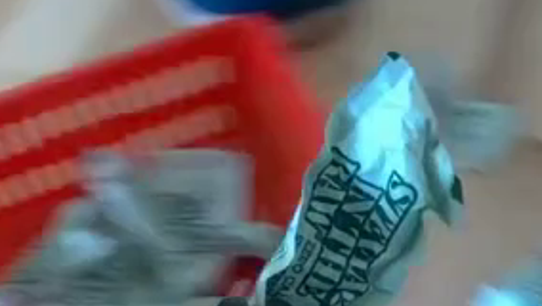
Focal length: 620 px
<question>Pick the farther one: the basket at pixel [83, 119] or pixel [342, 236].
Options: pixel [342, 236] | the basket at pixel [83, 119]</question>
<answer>the basket at pixel [83, 119]</answer>
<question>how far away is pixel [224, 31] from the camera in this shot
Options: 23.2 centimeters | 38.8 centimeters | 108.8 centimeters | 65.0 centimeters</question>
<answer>23.2 centimeters</answer>
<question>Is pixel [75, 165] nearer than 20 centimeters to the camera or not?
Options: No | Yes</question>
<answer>No</answer>
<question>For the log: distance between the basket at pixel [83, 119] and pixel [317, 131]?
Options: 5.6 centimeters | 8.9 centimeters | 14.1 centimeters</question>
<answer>8.9 centimeters</answer>
